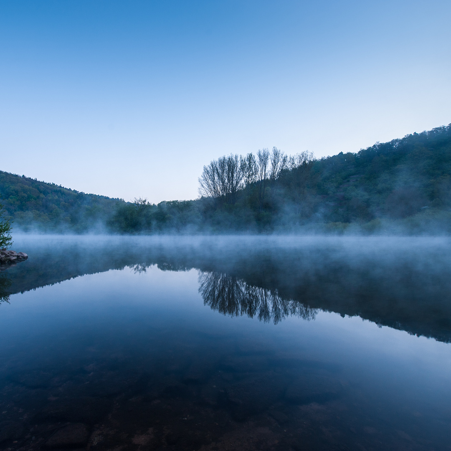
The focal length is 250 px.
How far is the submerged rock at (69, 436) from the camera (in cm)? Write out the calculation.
Opposite edges: (46, 442), (87, 439)
Real span ≈ 24.5 cm
Span in pixels = √((87 − 46)² + (442 − 439)²) = 41 px
Distance from the camera = focal length × real span ÷ span in pixels = 250 × 24.5 ÷ 41 = 149.4 cm
